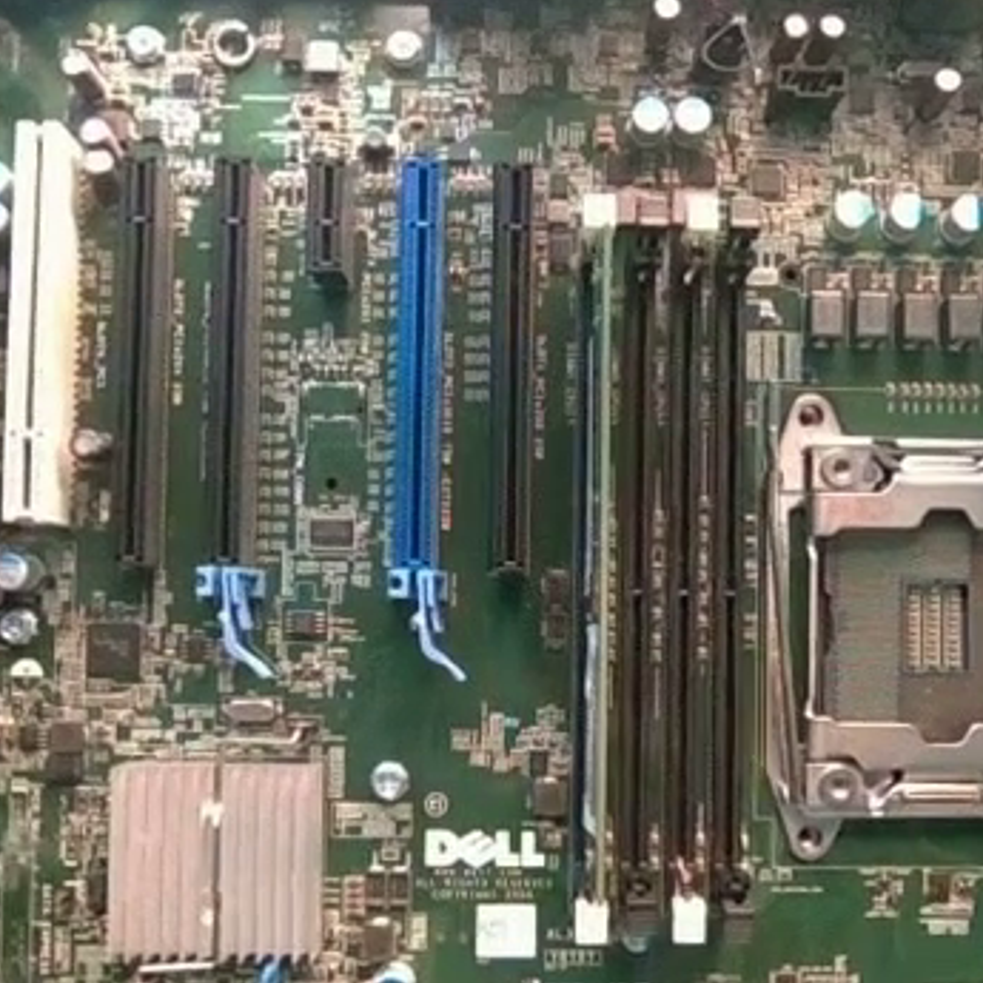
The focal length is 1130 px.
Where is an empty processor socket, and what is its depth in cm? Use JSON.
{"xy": [941, 616], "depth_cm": 25.1}
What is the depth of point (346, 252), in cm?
24.5
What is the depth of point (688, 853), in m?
0.245
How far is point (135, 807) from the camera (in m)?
0.235
